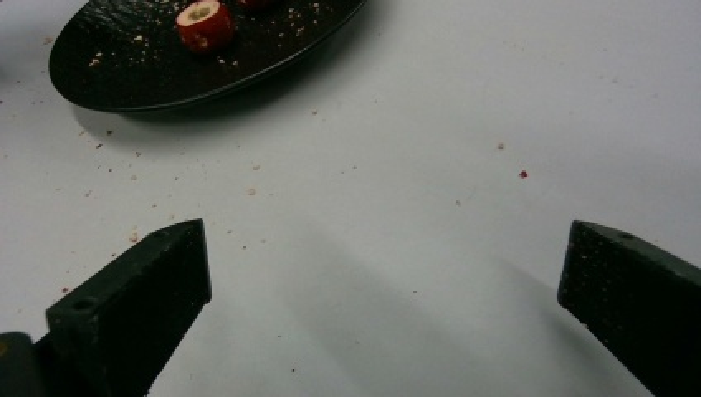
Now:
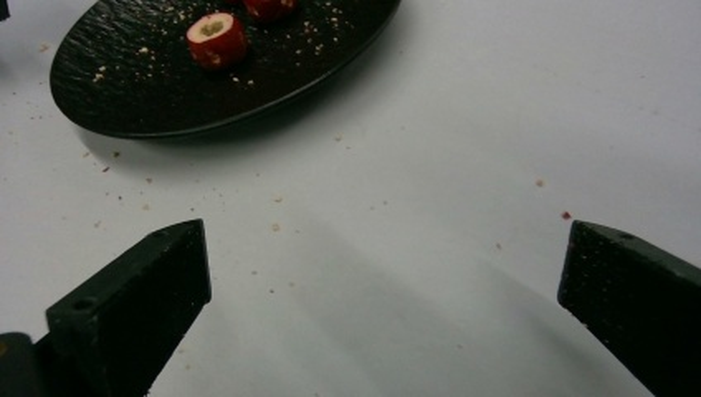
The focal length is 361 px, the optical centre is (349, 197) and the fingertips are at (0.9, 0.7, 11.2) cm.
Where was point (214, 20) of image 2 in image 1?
[202, 7]
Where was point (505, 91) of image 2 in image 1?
[475, 67]
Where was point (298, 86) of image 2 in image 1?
[278, 60]
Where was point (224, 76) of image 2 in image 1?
[211, 60]
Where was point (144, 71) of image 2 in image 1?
[138, 57]
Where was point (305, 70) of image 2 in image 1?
[285, 49]
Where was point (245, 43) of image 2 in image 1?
[232, 28]
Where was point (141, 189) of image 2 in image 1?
[130, 162]
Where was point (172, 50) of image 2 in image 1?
[165, 37]
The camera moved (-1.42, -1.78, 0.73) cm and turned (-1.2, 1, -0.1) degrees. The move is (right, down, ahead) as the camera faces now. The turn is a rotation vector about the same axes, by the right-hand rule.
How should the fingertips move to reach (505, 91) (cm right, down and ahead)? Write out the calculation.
Same point in image 1: (475, 67)
Lens distortion: small
With the camera's turn undone = (475, 67) rotated by (1.2, -1, 0.1) degrees = (469, 59)
Parallax in x = 469 − 505 = -36 px
Pixels from centre = 469 − 349 = 120 px
Depth = (focal length × move right − pixels from centre × move ahead) / parallax = (361 × (-1.42) − 120 × 0.73) / (-36) = (-512.62 − 87.6) / (-36) = -600.22 / (-36) = 16.7 cm
Right of the camera = (x − centre x) × depth / focal length = (505 − 349) × 16.7 / 361 = 7.2 cm
Down from the camera = (y − centre y) × depth / focal length = (91 − 197) × 16.7 / 361 = -4.9 cm
From the fingertips = (right, down, depth) − fingertips = (7.2, -4.9, 16.7) − (0.9, 0.7, 11.2) = (6.3, -5.6, 5.5) cm
Between the fingers? no
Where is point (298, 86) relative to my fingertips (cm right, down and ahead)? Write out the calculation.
Same point in image 1: (278, 60)
Lens distortion: small
With the camera's turn undone = (278, 60) rotated by (1.2, -1, 0.1) degrees = (271, 51)
Parallax in y = 51 − 86 = -35 px
Pixels from centre = 51 − 197 = -146 px
Depth = (focal length × move down − pixels from centre × move ahead) / parallax = (361 × (-1.78) − (-146) × 0.73) / (-35) = (-642.58 − (-106.58)) / (-35) = -536 / (-35) = 15.3 cm
Right of the camera = (x − centre x) × depth / focal length = (298 − 349) × 15.3 / 361 = -2.2 cm
Down from the camera = (y − centre y) × depth / focal length = (86 − 197) × 15.3 / 361 = -4.7 cm
From the fingertips = (right, down, depth) − fingertips = (-2.2, -4.7, 15.3) − (0.9, 0.7, 11.2) = (-3.1, -5.4, 4.1) cm
Between the fingers? no
